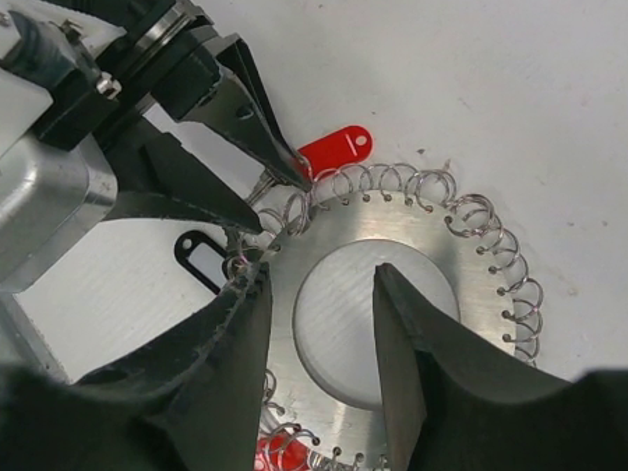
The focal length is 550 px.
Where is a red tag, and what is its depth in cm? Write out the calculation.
Pixel: (348, 146)
Opposite edges: (310, 161), (372, 138)
Apparent size = sqrt((372 - 310)^2 + (161 - 138)^2) = 66 px
True size: about 3.7 cm
Distance from the camera = focal length * true size / apparent size = 550 * 3.7 / 66 = 30.8 cm
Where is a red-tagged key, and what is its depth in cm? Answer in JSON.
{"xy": [292, 460], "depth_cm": 27.5}
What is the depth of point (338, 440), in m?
0.274
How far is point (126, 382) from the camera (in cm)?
6.9
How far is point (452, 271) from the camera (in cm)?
28.3
